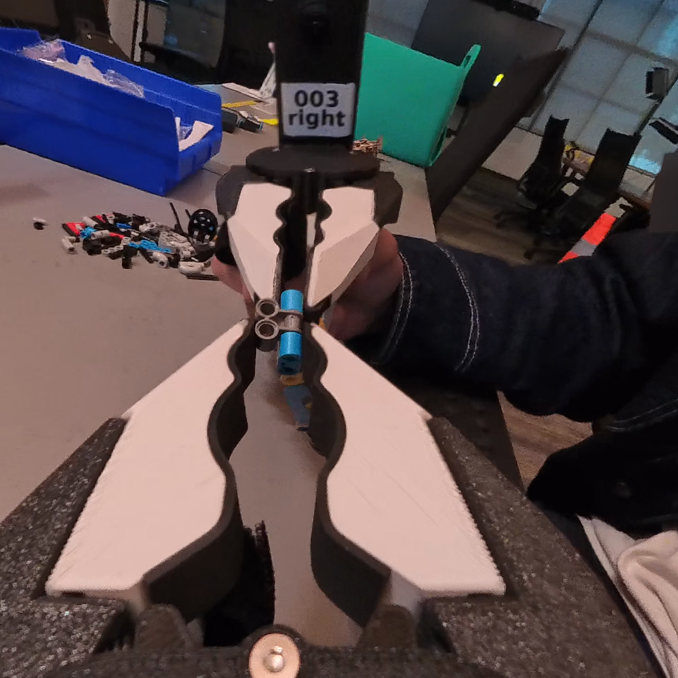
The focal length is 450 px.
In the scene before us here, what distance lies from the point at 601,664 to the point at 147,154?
0.59 m

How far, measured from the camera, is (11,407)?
223 mm

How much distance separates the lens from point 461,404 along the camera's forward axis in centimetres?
35.3

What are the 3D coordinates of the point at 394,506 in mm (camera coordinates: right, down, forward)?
(9, 28, 75)

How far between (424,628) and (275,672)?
0.91 inches

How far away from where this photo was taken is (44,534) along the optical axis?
0.06m

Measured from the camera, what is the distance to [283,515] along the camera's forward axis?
233 millimetres

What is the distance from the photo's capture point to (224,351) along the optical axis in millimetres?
113

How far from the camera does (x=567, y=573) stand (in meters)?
0.07

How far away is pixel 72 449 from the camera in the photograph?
8.53 inches

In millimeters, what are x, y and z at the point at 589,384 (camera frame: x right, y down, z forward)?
(190, 38, 376)

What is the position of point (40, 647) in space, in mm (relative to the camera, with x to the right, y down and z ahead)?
(-37, 39, 49)

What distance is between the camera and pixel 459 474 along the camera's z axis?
0.08m

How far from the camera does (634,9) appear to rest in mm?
5774
